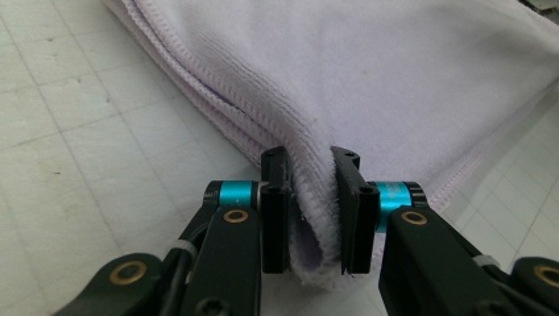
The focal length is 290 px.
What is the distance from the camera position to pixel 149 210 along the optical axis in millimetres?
96

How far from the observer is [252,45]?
0.457 ft

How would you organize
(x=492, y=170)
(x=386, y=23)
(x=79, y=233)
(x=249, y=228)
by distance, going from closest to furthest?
(x=249, y=228)
(x=79, y=233)
(x=492, y=170)
(x=386, y=23)

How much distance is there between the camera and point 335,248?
0.08 meters

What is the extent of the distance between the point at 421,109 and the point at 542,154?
9.5 centimetres

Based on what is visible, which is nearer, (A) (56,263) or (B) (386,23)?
(A) (56,263)

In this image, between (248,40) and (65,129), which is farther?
(248,40)

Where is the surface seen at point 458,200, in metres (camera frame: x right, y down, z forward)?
(0.085, 0.021, 0.136)

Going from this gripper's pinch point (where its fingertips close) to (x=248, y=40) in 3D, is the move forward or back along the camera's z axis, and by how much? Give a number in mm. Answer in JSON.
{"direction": "forward", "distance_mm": 26}

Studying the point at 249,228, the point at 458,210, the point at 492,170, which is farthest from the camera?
the point at 492,170

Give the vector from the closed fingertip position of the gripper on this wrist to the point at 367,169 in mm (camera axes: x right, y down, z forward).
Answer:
(27, -3, 5)

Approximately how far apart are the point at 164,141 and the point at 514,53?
0.957 ft

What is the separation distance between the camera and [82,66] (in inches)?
4.60

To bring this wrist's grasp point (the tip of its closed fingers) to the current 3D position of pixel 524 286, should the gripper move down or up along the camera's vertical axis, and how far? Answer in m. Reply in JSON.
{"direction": "down", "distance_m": 0.017}

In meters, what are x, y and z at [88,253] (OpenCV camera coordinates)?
(-0.057, 0.028, 0.084)

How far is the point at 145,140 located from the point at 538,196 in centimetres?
20.7

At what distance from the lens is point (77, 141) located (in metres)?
0.10

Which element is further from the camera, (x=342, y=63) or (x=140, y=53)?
(x=342, y=63)

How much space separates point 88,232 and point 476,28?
1.034 ft

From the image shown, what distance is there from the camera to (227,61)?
100 millimetres

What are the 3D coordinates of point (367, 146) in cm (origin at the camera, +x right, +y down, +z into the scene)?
(3.9, -0.5, 12.9)

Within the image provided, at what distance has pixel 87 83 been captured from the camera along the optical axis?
11.3cm

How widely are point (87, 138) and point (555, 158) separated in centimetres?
26.6

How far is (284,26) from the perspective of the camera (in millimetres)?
171

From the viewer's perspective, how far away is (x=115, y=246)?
0.09m

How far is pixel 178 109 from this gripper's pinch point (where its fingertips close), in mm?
59
